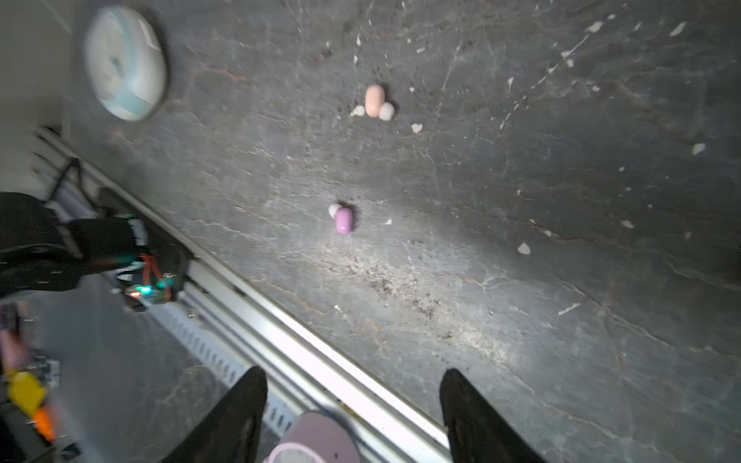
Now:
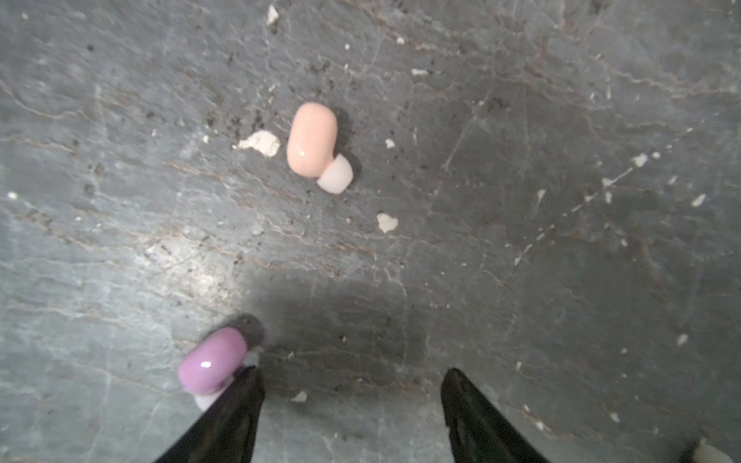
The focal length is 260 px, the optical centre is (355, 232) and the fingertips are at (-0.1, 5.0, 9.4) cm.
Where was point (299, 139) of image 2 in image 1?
[368, 102]
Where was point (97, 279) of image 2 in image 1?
[312, 180]
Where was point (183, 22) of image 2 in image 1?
[327, 78]
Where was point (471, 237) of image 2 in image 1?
[466, 121]
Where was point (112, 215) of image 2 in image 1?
[314, 156]
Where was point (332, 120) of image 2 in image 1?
[380, 89]
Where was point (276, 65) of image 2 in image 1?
[359, 78]
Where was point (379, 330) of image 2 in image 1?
[421, 183]
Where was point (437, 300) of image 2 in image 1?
[451, 161]
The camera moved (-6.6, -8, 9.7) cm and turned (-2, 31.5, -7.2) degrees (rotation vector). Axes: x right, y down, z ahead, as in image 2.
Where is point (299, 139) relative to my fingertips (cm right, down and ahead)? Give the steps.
In image 1: (368, 102)
Lens distortion: small, but non-square pixels can throw off triangulation
Depth ~ 7.8 cm
Right of the camera ~ -1.7 cm
Down from the camera ~ -2.6 cm
Offset = (right, down, depth) - fingertips = (-1.7, -2.6, 7.8) - (-0.1, 5.0, 9.4) = (-1.6, -7.6, -1.6) cm
Between the fingers? no
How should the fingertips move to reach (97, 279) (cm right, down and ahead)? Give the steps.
In image 1: (312, 180)
Lens distortion: small, but non-square pixels can throw off triangulation
Depth ~ 8.8 cm
Right of the camera = (x - centre x) * depth / focal length = (97 - 355) * 8.8 / 260 = -8.7 cm
Down from the camera = (y - centre y) * depth / focal length = (279 - 232) * 8.8 / 260 = 1.6 cm
Offset = (right, down, depth) - fingertips = (-8.7, 1.6, 8.8) - (-0.1, 5.0, 9.4) = (-8.6, -3.4, -0.6) cm
Between the fingers? no
